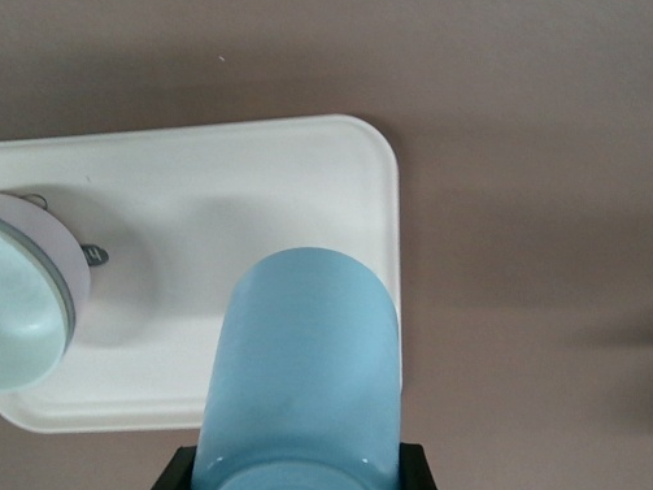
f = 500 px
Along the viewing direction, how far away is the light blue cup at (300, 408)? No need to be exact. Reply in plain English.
Estimated at 5in.

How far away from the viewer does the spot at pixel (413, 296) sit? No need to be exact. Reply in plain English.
13in.

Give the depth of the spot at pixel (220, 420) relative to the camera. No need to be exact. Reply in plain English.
Its depth is about 5in.

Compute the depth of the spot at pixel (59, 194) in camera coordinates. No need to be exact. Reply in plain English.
That's 12in.

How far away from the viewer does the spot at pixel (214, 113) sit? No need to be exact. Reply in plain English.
11in from the camera.

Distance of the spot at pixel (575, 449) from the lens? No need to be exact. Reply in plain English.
Its depth is about 15in.

